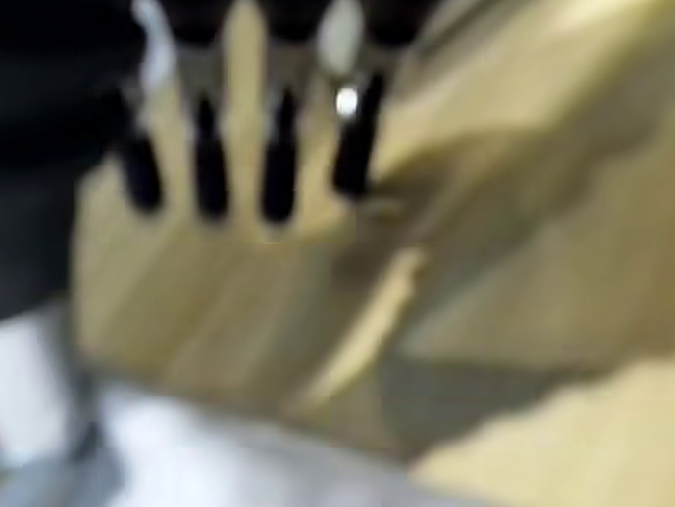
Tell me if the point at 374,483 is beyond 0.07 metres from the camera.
Yes
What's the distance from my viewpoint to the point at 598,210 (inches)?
From the viewpoint of this photo, the point at 598,210 is 5.3 inches away.
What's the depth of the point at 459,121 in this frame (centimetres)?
The point at 459,121 lies at roughly 18.1 centimetres from the camera.
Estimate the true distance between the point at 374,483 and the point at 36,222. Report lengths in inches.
The point at 374,483 and the point at 36,222 are 3.2 inches apart.
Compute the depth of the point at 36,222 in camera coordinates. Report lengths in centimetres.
The distance from the camera to the point at 36,222 is 8.4 centimetres.
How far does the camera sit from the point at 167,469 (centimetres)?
The camera is separated from the point at 167,469 by 10.9 centimetres.
